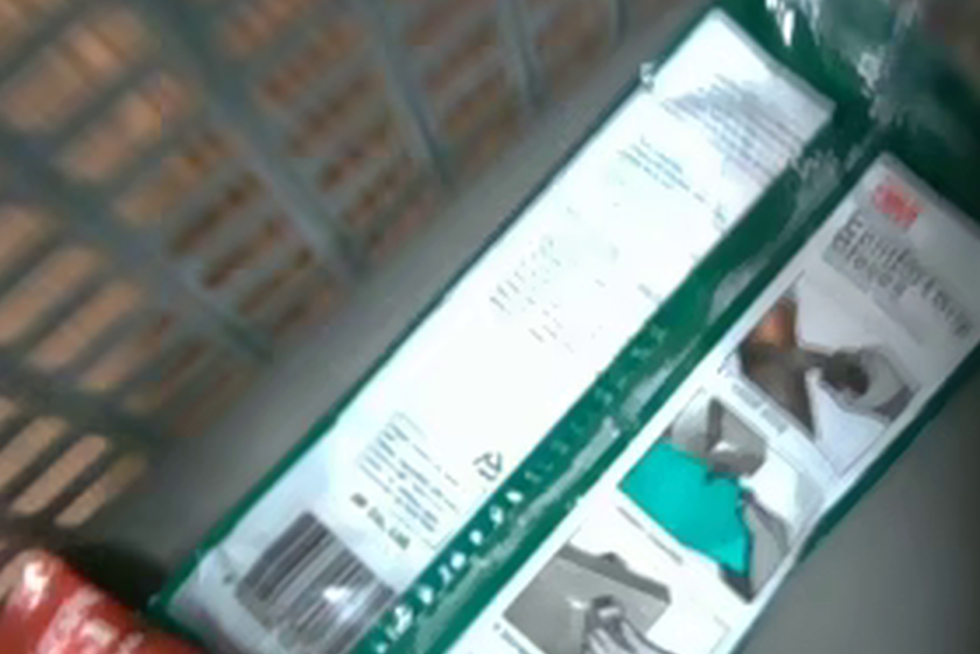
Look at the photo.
What's the camera depth reading for the glossy red foil pouch seen at (x=68, y=648)? Roughly is fine. Don't use digits.

Three hundred two millimetres

Distance of the glossy red foil pouch seen at (x=68, y=648) relative to the pale green packet seen at (x=495, y=568)? Roughly is fine. Don't use digits.

One hundred fifteen millimetres

Tell me how wide the black-and-white barcode seen at (x=309, y=589) is. Roughly is fine. Don't use digits.

Thirty-seven millimetres

I want to know how far the pale green packet seen at (x=495, y=568) is from the camera. Roughly is fine. Don't use digits.

Three hundred twenty millimetres

